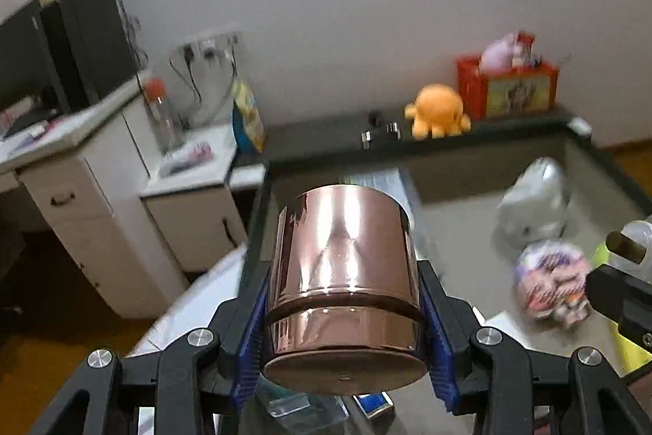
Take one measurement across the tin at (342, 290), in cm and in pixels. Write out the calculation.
Physical span ≈ 3.9 cm
Edges: (268, 290), (419, 290)
Apparent span = 419 - 268 = 151 px
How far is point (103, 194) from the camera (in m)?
0.777
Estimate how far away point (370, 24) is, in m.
1.095
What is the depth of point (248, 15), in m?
1.052
